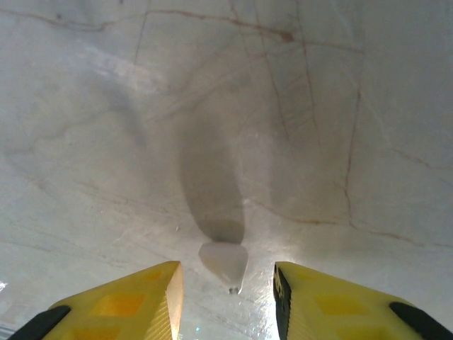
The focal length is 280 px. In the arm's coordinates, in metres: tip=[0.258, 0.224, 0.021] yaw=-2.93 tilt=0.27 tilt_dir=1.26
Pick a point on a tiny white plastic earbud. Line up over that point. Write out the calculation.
Tiny white plastic earbud: at (223, 261)
Spot straight below the gripper: (229, 260)
Offset right in the picture ~ -0.002 m
Offset up in the picture ~ -0.002 m
Picture right, in the arm's axes = (cos(yaw), sin(yaw)) = (cos(-2.93), sin(-2.93)) = (-0.978, -0.210)
Picture up, in the arm's axes = (-sin(yaw), cos(yaw)) = (0.210, -0.978)
Move = offset right * picture right + offset up * picture up = -0.002 * (-0.978, -0.210) + (-0.002) * (0.210, -0.978) = (0.002, 0.002) m
Goal = tip + move = (0.258, 0.224) + (0.002, 0.002) = (0.260, 0.226) m
Distance to move = sqrt(0.002**2 + 0.002**2) = 0.003 m
Already lined up (within 0.02 m)? 0.003 < 0.02, so yes
